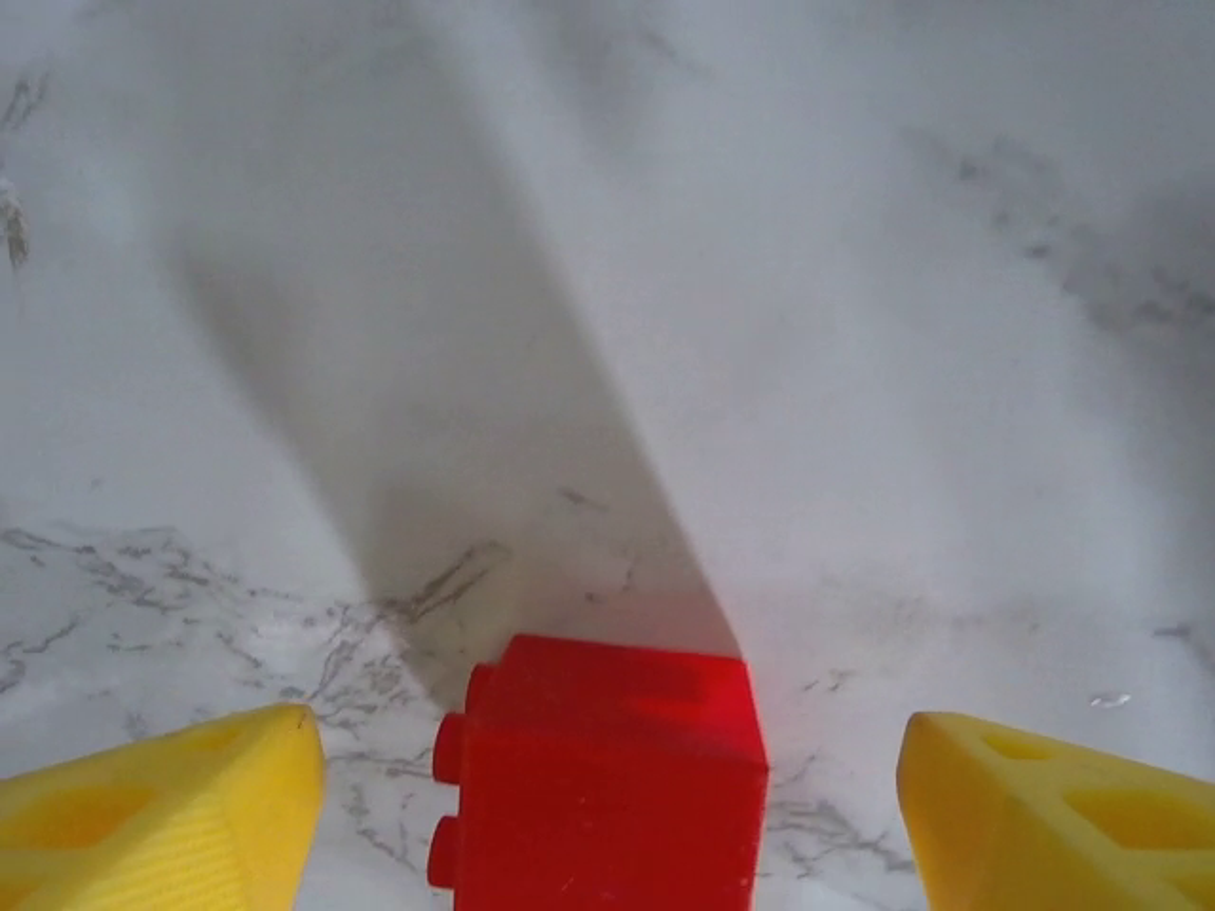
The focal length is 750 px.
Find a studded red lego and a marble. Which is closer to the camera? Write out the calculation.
Studded red lego: pixel (604, 763), depth ≈ 9.1 cm
Marble: pixel (769, 331), depth ≈ 11.2 cm
Compare the depths: 9.1 < 11.2
Answer: studded red lego
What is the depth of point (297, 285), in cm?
11.7
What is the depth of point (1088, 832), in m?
0.063
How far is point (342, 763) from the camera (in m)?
0.130
